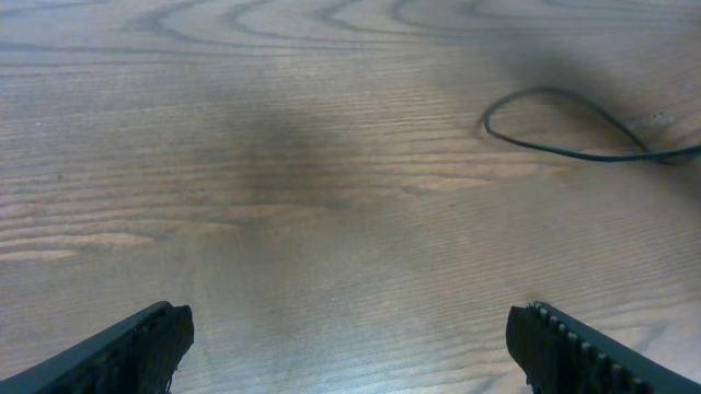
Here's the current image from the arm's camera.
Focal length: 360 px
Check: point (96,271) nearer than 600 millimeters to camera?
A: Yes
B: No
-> A
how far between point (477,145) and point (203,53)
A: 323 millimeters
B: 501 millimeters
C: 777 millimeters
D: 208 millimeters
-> A
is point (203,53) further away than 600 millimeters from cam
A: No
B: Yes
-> A
